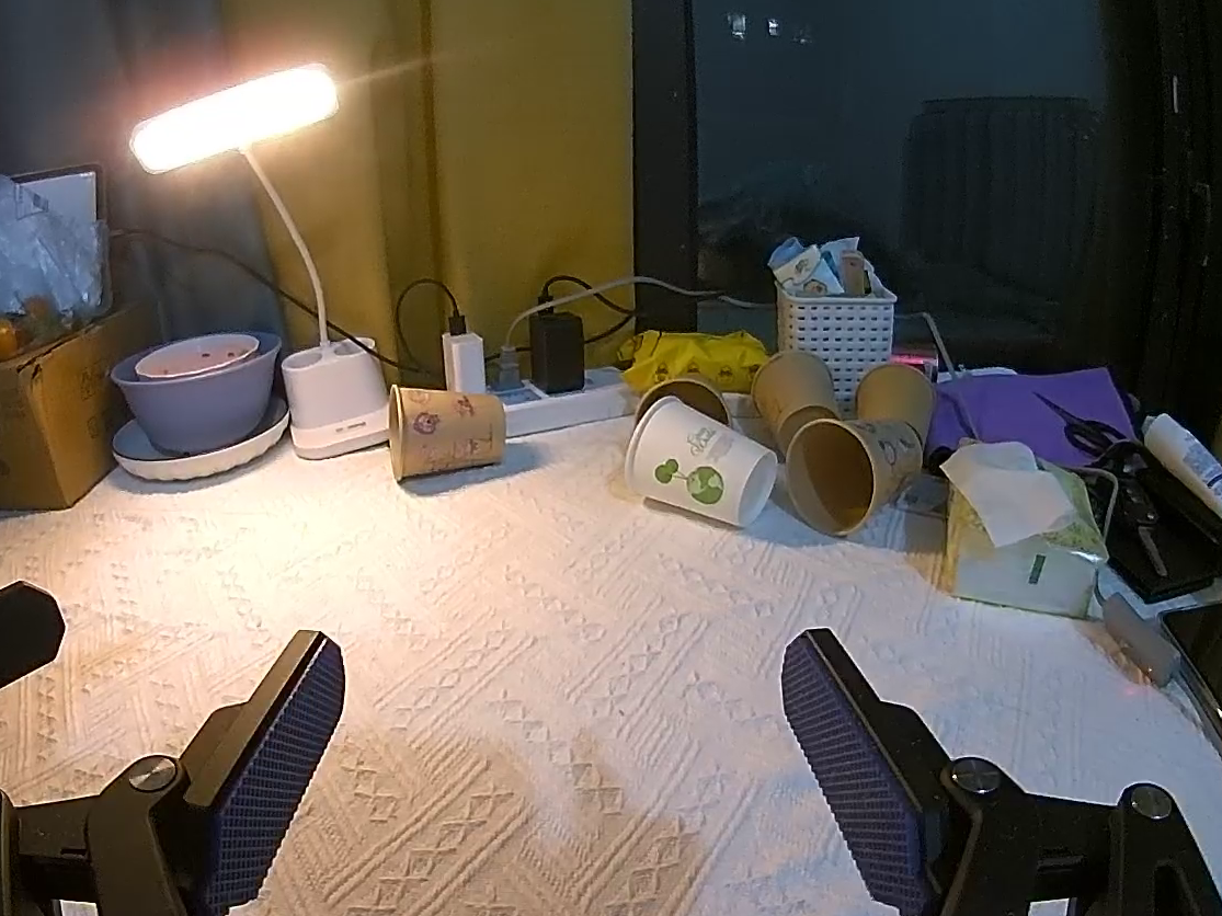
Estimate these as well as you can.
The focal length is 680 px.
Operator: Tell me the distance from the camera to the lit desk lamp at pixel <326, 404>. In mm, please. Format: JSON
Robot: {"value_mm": 587}
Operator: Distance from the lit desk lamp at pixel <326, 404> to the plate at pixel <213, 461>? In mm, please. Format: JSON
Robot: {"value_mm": 120}
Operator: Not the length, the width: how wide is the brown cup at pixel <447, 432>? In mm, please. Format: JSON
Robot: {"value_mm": 59}
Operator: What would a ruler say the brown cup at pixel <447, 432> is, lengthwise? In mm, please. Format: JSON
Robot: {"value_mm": 88}
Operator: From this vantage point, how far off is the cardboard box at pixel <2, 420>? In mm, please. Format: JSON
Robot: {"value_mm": 414}
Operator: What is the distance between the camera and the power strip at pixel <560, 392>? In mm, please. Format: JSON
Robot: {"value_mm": 608}
